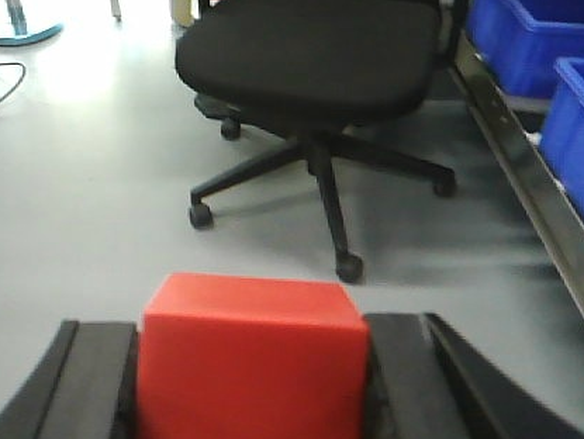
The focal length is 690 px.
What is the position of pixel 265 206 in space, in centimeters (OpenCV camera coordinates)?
(-6.4, -3.3, 166.4)

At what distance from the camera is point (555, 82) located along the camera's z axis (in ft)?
4.49

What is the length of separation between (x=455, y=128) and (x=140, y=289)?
100.6cm

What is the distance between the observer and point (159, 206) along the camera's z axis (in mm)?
1653

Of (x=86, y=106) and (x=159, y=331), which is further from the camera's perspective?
(x=86, y=106)

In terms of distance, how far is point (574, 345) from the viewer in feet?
4.52

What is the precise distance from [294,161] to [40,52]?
1134 mm

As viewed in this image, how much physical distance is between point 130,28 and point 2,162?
85.4 cm

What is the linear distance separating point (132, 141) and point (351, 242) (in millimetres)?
684

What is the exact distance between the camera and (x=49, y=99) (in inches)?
79.73

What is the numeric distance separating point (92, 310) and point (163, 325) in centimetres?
136.4

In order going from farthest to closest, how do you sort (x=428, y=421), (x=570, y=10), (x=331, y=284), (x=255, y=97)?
(x=570, y=10)
(x=255, y=97)
(x=331, y=284)
(x=428, y=421)

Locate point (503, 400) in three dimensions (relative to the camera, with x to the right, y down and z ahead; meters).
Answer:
(0.025, 0.021, 0.087)

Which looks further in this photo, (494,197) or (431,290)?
(494,197)

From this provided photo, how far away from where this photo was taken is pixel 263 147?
1853 millimetres

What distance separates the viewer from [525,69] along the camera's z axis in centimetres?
135.7

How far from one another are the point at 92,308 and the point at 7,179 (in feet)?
1.75

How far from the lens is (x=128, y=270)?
1480mm

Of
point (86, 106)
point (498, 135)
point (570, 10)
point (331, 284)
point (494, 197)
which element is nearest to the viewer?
point (331, 284)

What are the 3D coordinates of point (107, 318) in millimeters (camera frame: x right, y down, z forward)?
(-366, 197, 1377)

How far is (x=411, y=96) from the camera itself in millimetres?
1247

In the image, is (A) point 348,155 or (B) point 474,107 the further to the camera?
(A) point 348,155

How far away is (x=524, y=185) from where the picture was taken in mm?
1292
